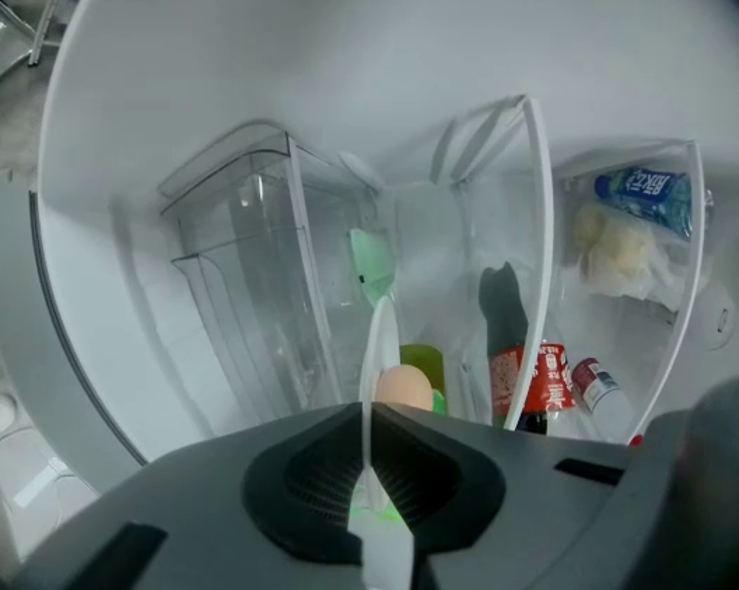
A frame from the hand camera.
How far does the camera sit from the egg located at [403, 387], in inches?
5.2
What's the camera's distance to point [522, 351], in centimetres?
21.3
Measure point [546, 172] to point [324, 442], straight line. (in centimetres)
18.7
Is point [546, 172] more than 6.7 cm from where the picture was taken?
yes
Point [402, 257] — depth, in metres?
0.411
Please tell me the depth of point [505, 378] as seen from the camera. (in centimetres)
21.6
